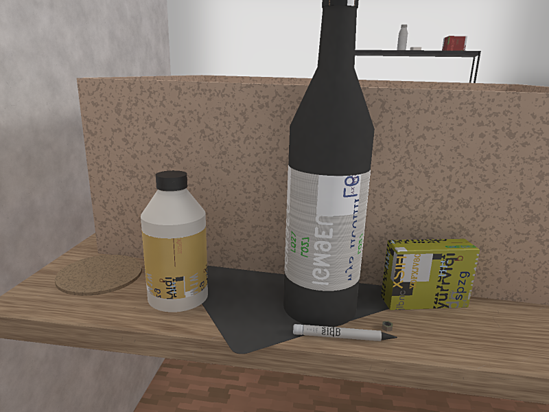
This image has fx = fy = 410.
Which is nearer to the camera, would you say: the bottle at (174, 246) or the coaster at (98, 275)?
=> The bottle
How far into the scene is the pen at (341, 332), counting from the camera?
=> 37.5cm
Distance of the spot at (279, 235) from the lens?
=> 48.0cm
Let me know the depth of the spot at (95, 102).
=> 47.3cm
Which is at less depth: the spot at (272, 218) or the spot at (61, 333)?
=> The spot at (61, 333)
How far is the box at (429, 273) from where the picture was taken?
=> 41.5cm
